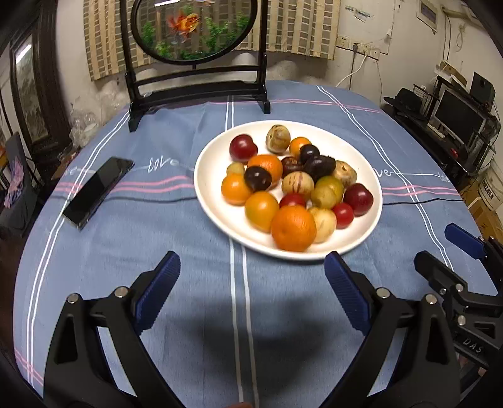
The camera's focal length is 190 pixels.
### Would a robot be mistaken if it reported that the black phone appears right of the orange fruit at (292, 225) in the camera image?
yes

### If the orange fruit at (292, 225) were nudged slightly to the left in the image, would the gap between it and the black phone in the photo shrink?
yes

